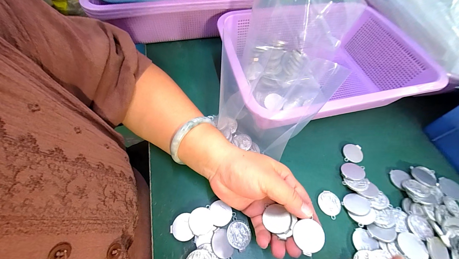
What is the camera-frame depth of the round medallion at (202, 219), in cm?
23.5
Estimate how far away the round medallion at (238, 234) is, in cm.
23.0
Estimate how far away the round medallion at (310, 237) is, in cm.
19.5
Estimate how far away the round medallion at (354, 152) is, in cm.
30.0
